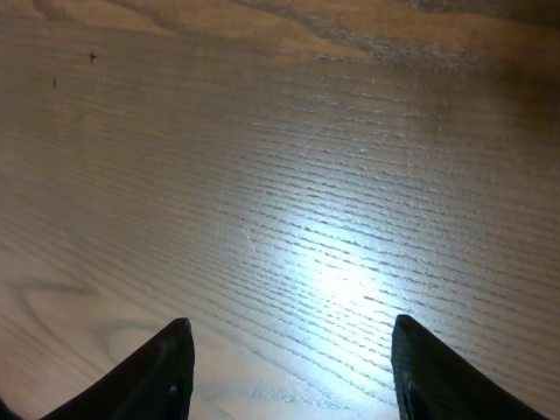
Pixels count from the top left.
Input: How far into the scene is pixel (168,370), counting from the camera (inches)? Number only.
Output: 3.0
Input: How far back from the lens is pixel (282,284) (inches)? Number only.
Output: 8.1
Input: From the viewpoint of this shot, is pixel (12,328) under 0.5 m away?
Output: yes
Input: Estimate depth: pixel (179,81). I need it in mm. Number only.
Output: 198
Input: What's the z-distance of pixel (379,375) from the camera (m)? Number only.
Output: 0.195
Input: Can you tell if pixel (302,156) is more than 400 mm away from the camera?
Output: no
